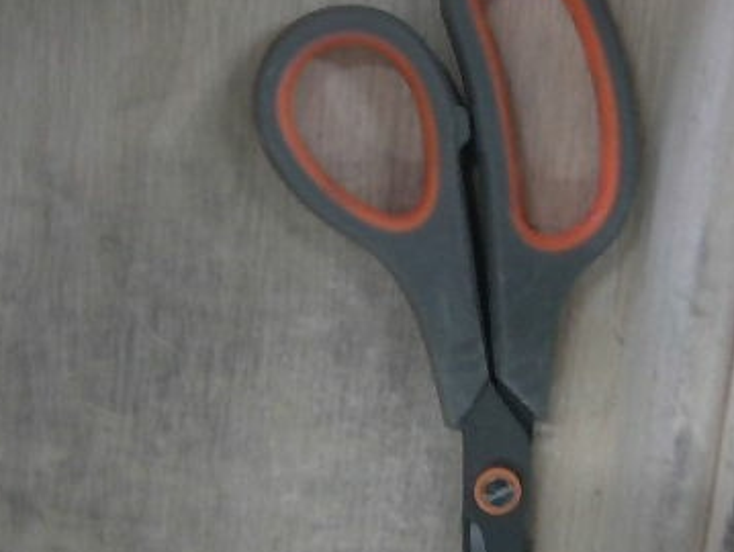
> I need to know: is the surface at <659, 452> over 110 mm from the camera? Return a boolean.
true
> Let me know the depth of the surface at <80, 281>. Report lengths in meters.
about 0.21 m
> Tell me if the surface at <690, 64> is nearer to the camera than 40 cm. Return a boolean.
true
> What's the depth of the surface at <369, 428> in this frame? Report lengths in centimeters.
about 22 cm
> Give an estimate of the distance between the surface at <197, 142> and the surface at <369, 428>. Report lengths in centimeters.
about 7 cm
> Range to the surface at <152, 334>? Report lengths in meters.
about 0.21 m
